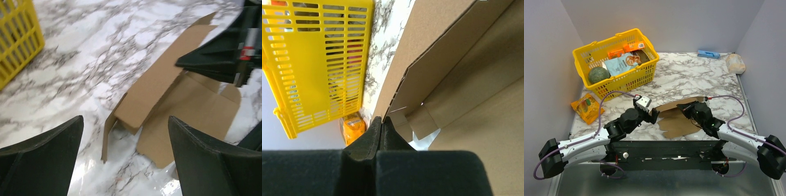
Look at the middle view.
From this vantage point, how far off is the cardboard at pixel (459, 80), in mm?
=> 204 mm
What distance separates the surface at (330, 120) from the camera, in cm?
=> 56.6 cm
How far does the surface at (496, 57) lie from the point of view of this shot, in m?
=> 0.164 m
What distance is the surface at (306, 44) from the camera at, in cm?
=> 34.8 cm
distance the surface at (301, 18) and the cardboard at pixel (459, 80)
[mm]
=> 295 mm
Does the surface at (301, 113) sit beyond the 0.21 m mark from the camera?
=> yes
